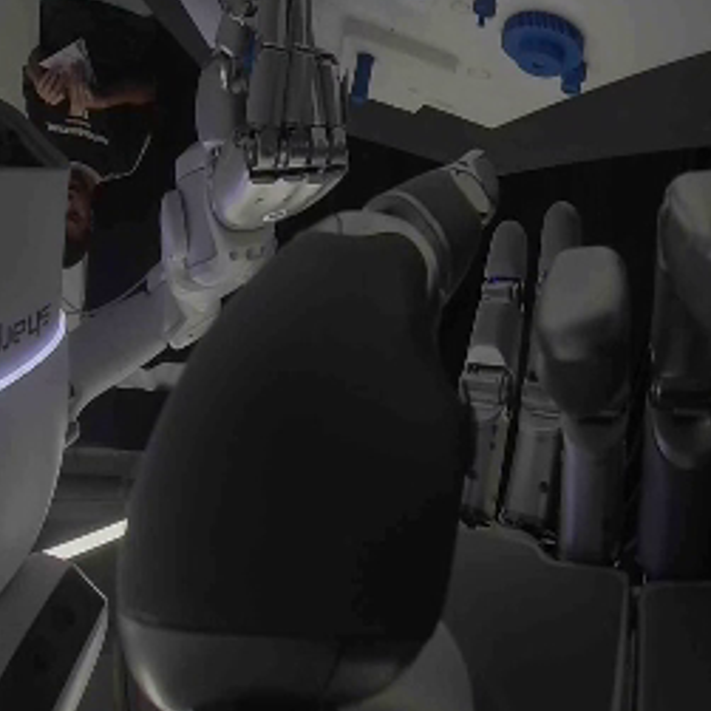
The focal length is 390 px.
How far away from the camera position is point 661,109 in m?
0.23

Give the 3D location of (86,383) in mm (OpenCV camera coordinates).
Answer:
(-405, 42, 511)

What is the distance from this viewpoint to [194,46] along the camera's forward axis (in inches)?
17.25

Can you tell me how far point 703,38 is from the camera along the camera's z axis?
130mm

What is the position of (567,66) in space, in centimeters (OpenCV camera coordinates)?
(14.8, -16.6, 21.4)

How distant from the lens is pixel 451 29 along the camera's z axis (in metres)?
0.25

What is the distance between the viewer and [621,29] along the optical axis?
16.6cm

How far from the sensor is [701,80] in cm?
16.8

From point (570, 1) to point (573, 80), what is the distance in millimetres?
69

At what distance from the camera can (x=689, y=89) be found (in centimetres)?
18.4

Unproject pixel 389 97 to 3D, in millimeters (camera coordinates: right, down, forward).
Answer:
(34, -247, 417)

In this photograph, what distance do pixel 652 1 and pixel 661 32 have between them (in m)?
0.03

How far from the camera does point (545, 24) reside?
0.19 metres

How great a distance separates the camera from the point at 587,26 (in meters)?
0.18
